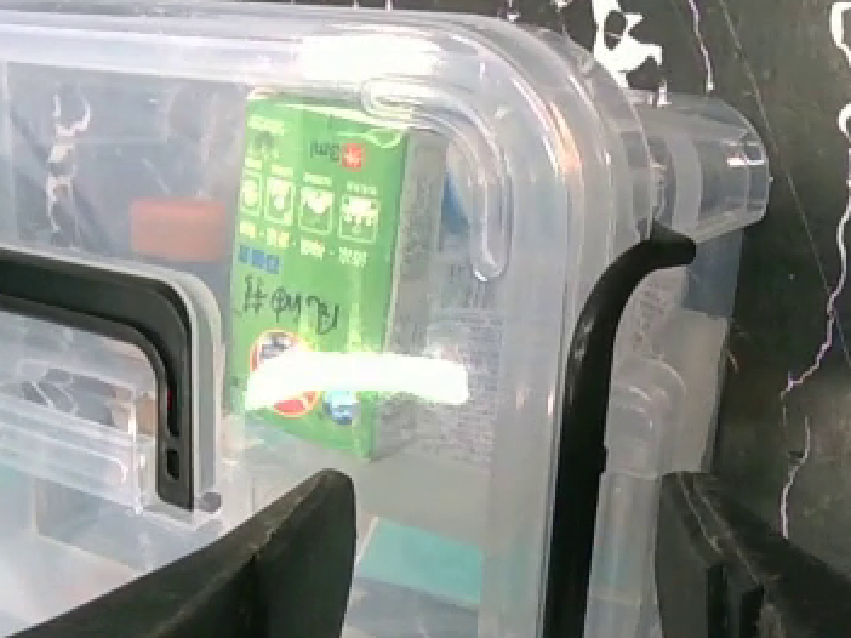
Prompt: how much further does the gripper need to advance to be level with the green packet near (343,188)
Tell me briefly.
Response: Around 0.04 m forward.

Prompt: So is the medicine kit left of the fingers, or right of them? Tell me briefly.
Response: Going by the photo, left.

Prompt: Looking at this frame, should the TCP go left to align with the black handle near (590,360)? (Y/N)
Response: N

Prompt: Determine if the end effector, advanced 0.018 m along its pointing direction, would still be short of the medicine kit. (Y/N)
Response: Y

